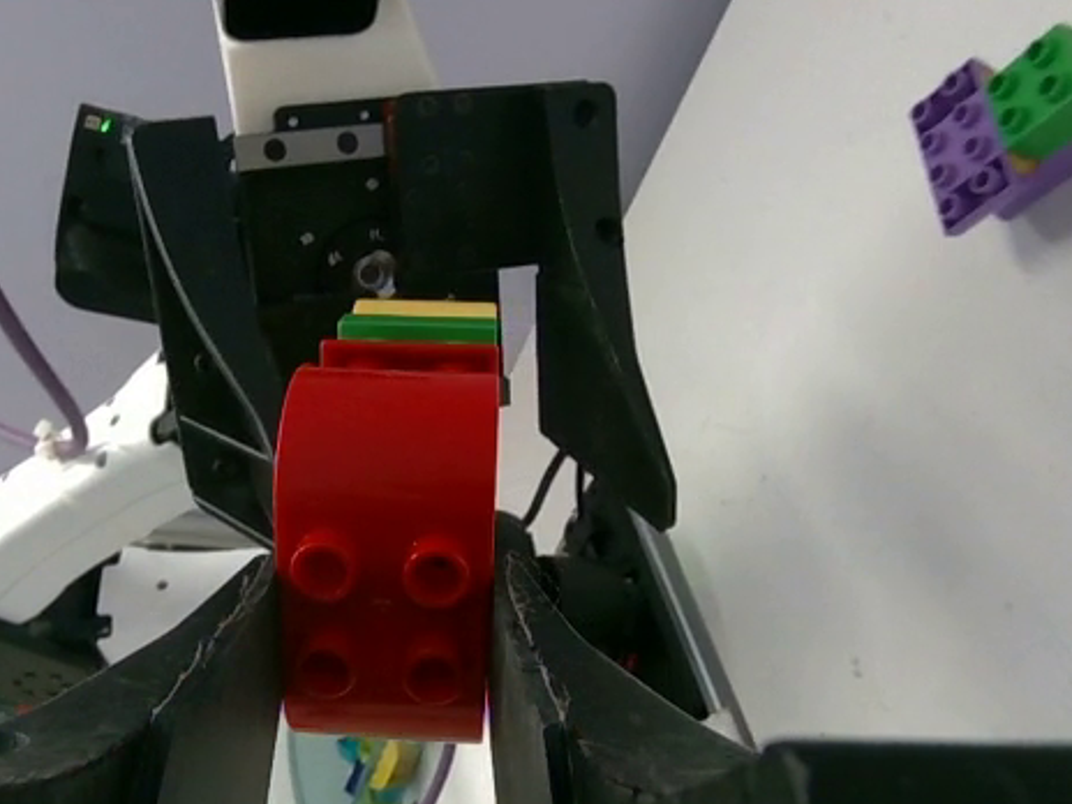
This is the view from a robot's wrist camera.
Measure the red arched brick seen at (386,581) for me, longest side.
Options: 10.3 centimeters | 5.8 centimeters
5.8 centimeters

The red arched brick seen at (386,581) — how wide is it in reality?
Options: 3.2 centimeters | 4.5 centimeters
3.2 centimeters

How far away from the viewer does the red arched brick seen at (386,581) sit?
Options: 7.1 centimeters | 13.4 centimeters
13.4 centimeters

